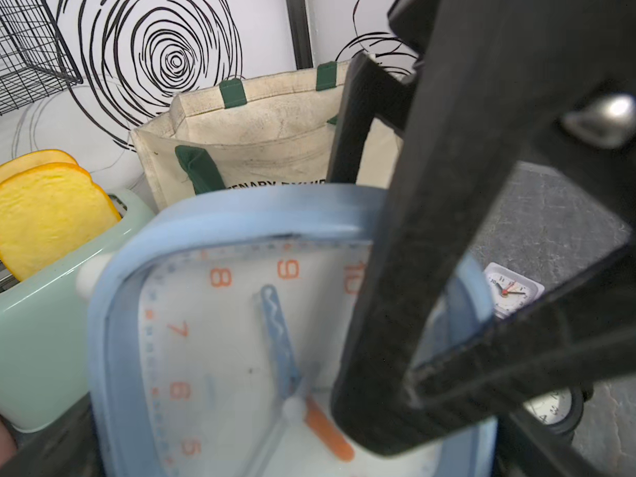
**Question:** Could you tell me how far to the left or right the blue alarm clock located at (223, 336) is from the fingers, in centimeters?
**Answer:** left by 1.7 cm

